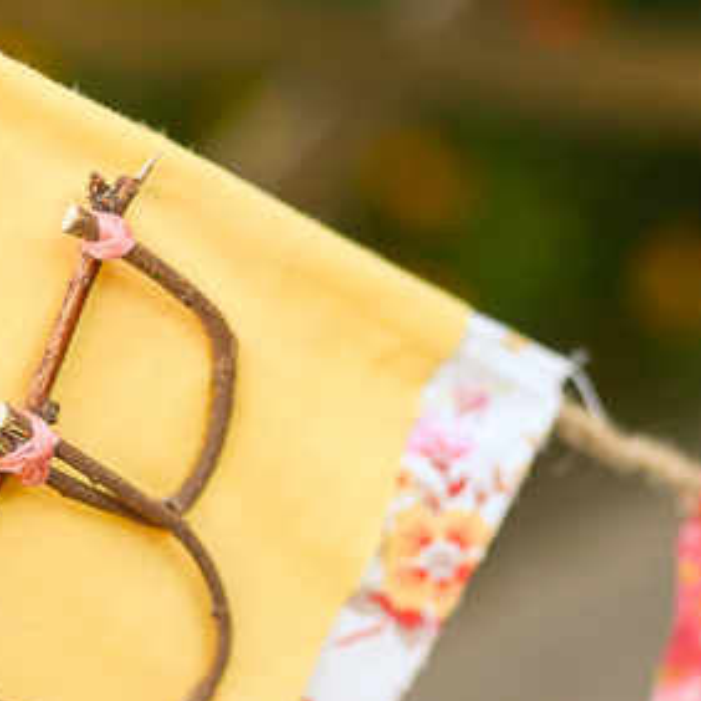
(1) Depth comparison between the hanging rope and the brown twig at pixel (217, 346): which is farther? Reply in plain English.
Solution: Looks like the hanging rope.
